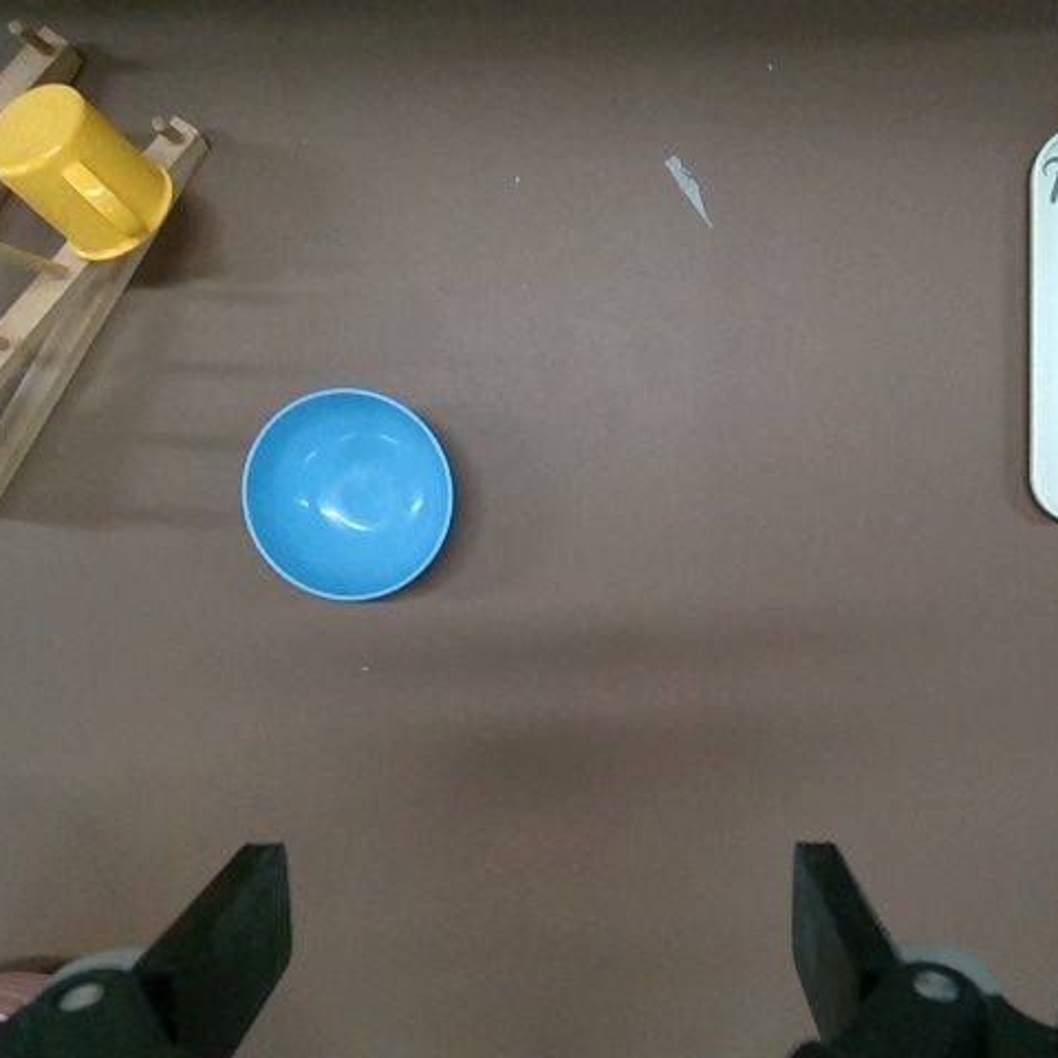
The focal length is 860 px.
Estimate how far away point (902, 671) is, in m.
0.60
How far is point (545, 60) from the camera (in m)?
0.57
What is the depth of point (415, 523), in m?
0.57
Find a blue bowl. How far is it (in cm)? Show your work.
Location: (349, 483)
Opposite edges: (272, 419), (423, 570)
Apparent size = √((423 - 272)² + (570 - 419)²) = 214 px
Physical size ≈ 13.5 cm
Distance from the camera = focal length × physical size / apparent size = 860 × 13.5 / 214 = 54.3 cm
